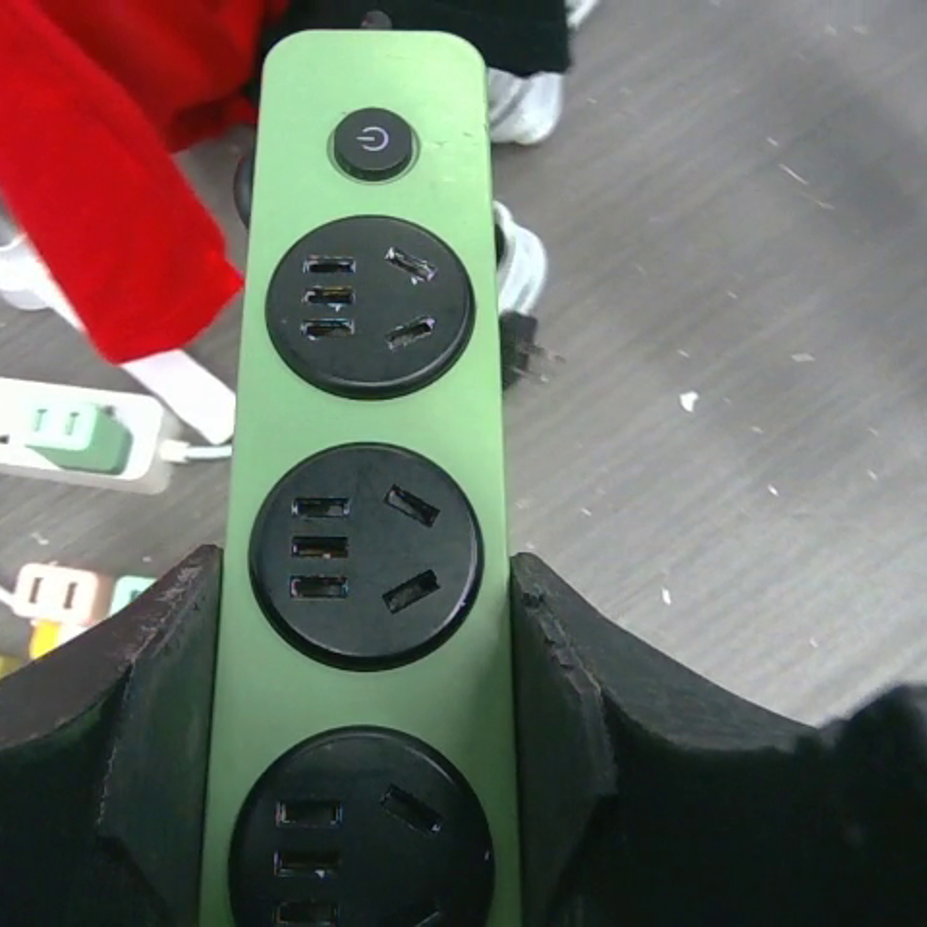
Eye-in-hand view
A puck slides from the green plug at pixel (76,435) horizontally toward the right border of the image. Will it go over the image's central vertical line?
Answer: yes
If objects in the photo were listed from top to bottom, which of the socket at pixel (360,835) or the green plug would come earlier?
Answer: the green plug
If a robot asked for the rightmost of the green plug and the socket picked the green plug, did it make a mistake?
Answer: yes
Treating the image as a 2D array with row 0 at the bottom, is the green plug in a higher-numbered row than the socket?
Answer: yes
